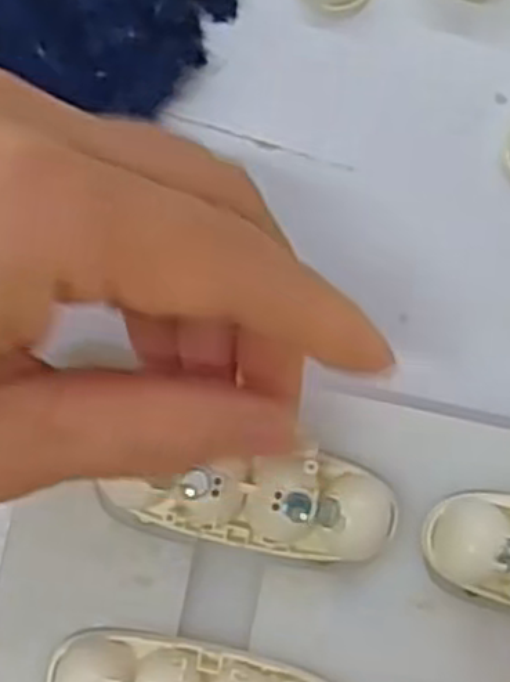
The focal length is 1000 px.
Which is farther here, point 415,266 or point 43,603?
point 415,266

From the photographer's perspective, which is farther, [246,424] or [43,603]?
[43,603]

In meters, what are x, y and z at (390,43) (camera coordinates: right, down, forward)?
(0.034, -0.074, 0.250)

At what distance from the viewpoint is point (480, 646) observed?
21.5 centimetres

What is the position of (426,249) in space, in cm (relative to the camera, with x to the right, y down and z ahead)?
(4.2, -2.2, 24.5)

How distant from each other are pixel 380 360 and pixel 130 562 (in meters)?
0.07

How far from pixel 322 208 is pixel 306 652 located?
0.10 m

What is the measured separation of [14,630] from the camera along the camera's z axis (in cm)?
21.5

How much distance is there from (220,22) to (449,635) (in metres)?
0.15

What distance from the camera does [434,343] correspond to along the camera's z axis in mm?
244

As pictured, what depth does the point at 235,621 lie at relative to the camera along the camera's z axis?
217 millimetres

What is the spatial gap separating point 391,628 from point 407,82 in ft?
0.43

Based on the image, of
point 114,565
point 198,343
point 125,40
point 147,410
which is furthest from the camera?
point 125,40

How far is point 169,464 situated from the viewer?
17.1cm

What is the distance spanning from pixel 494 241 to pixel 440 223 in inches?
0.55

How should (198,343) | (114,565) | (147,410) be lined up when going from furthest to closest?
(114,565) → (198,343) → (147,410)

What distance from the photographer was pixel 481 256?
0.24m

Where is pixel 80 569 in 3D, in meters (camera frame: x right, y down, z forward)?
(-0.038, 0.050, 0.217)

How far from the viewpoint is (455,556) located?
210 millimetres

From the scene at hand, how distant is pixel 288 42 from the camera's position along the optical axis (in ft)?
0.82

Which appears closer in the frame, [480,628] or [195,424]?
[195,424]

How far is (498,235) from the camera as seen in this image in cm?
24.6
